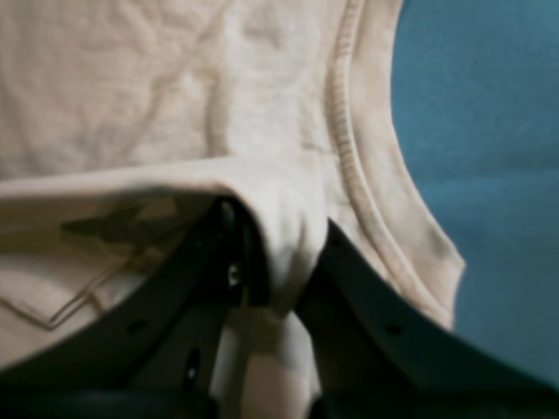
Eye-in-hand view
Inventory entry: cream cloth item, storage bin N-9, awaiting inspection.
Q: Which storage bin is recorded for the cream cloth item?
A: Bin N-9
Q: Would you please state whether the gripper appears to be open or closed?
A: Closed, pinching the fabric
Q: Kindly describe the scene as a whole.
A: A close-up view shows dark gripper fingers pinching a fold of cream-coloured fabric. The cloth has a stitched seam near its edge and lies against a plain blue surface.
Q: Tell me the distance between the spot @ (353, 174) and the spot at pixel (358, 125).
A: 2.4 cm.
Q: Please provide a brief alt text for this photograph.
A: Dark gripper pinching cream fabric
